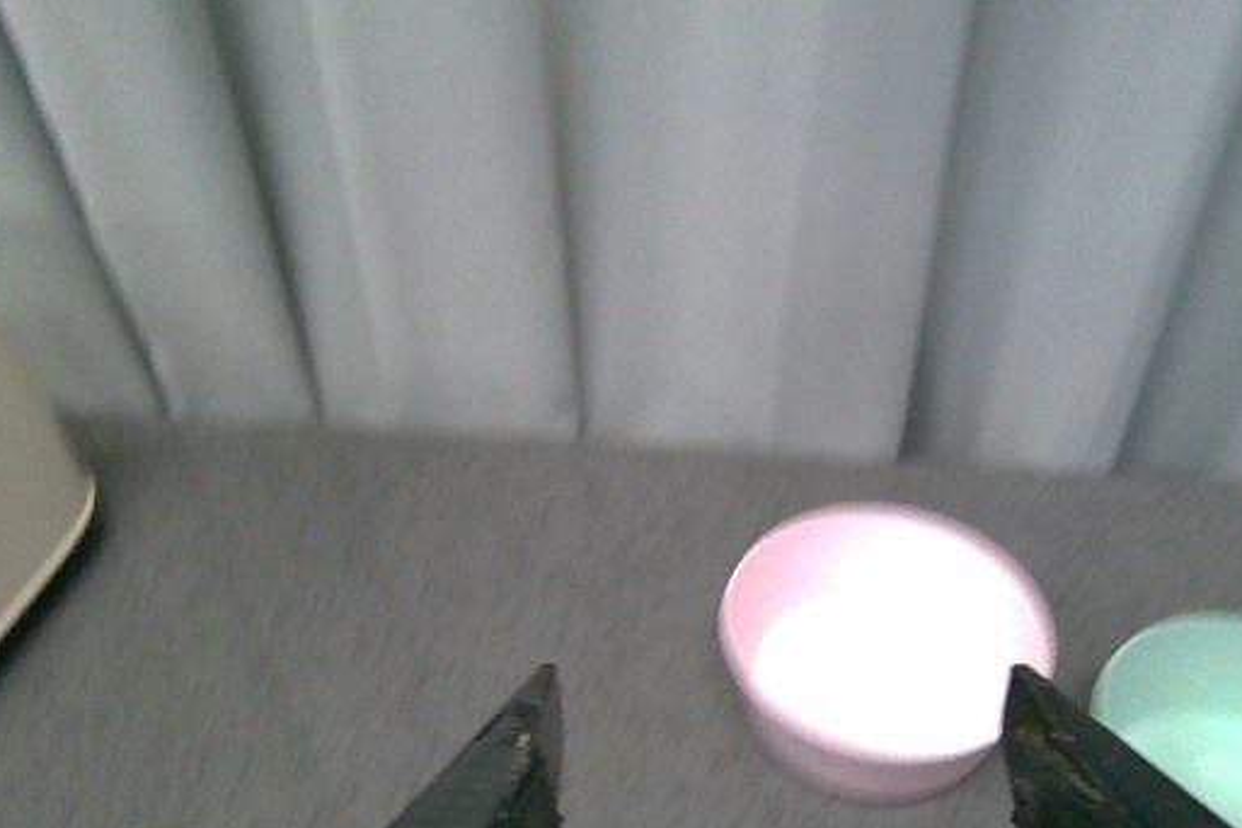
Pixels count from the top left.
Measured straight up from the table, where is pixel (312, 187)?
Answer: about 15.9 cm
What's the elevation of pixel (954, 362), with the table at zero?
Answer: about 6.9 cm
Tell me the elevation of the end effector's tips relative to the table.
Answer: about 24.0 cm
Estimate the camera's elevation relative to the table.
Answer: about 31.9 cm
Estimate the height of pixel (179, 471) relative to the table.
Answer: about 0.0 cm
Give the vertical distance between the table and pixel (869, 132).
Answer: about 19.3 cm
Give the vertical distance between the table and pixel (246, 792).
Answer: about 0.0 cm
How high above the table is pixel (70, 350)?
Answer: about 7.7 cm
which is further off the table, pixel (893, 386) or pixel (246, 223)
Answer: pixel (246, 223)
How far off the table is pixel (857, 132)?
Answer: about 19.3 cm
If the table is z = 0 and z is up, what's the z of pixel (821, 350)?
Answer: about 8.8 cm
